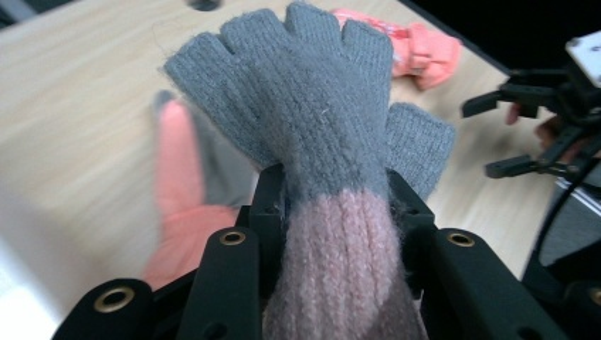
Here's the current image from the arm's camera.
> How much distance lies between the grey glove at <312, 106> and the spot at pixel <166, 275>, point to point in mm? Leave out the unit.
226
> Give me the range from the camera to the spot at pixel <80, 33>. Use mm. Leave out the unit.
355
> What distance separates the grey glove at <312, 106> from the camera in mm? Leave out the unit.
92
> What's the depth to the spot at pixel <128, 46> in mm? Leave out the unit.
361
